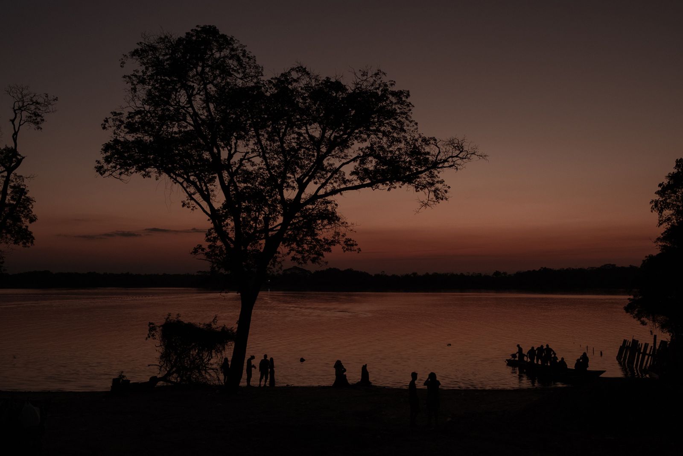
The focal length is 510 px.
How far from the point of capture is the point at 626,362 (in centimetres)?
5131

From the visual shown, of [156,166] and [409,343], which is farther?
[409,343]

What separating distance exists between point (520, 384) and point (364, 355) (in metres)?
19.5

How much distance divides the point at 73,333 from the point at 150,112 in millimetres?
64174

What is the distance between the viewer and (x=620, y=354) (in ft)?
176

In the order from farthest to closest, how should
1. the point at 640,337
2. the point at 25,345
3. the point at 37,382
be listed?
the point at 640,337
the point at 25,345
the point at 37,382

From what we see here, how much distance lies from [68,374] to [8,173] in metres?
23.1

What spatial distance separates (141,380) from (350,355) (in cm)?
2355

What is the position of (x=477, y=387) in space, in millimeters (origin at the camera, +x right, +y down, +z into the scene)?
(9972, 11709, 37062)

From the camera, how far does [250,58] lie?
74.7ft

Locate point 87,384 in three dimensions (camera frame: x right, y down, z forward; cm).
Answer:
(-1852, 1141, 3681)

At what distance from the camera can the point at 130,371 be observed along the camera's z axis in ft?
140

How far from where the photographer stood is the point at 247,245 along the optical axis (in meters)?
23.6

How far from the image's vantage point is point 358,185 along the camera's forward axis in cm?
2391

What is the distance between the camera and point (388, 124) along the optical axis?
77.4 ft

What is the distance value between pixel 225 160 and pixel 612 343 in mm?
65530

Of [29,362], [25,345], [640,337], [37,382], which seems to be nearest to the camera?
[37,382]

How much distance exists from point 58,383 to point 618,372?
156ft

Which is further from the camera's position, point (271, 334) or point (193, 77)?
point (271, 334)

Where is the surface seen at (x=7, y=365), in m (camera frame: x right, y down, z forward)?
(-30.61, 12.58, 46.25)

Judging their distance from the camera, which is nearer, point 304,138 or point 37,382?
point 304,138

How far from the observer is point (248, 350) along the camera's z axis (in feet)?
198

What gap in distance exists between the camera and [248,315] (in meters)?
23.1
